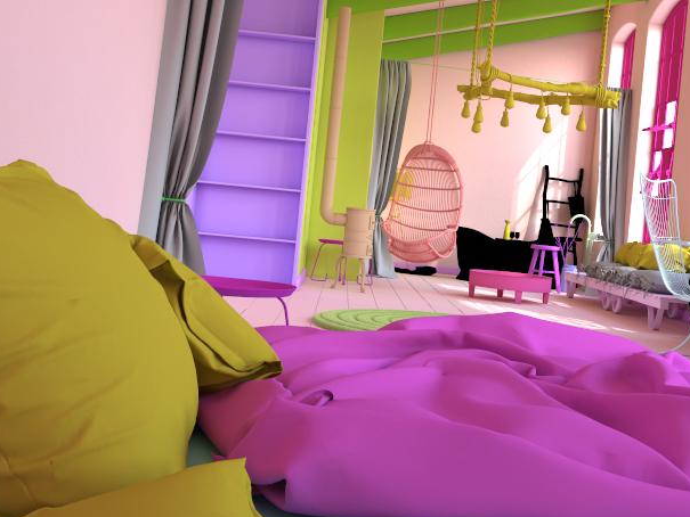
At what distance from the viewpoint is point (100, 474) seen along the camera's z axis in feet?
5.30

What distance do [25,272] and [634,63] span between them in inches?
484

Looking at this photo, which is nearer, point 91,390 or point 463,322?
point 91,390

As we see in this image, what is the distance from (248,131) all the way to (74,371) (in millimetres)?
8021

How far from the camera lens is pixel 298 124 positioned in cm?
952

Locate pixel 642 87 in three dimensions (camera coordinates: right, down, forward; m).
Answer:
(3.75, -2.16, 12.46)

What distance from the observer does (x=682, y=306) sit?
10.2m

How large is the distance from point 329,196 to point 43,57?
7134 millimetres

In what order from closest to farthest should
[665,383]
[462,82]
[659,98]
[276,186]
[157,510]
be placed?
[157,510], [665,383], [276,186], [659,98], [462,82]

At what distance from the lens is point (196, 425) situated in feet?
8.19

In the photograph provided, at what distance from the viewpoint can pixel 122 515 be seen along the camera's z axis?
141cm

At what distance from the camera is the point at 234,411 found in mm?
2271

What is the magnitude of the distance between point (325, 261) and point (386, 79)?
9.01ft

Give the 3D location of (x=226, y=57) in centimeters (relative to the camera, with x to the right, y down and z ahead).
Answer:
(-56, -95, 480)

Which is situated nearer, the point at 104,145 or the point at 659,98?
the point at 104,145

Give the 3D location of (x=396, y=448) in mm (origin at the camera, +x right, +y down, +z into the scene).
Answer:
(91, 331, 1780)

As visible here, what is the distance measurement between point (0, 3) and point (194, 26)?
218 cm

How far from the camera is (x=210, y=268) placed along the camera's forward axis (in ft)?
31.5

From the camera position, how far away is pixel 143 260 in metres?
2.29

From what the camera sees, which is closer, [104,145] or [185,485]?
[185,485]

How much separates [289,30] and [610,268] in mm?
4220

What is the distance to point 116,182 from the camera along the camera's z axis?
13.4 feet

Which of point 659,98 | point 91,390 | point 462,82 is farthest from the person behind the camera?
point 462,82
